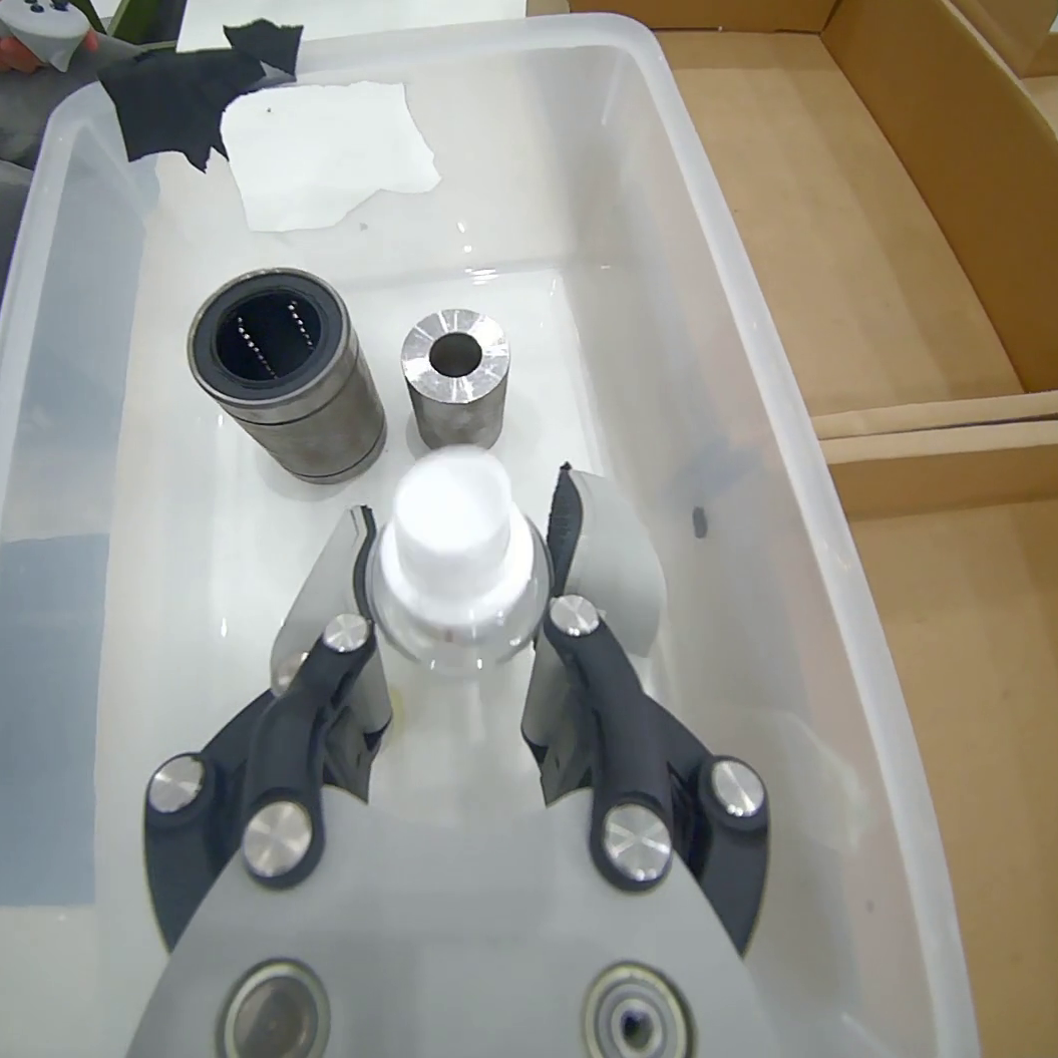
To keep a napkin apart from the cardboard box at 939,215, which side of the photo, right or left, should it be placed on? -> left
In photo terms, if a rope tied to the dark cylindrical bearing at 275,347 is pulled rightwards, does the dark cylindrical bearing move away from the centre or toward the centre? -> toward the centre
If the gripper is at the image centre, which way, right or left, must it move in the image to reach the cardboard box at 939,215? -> right
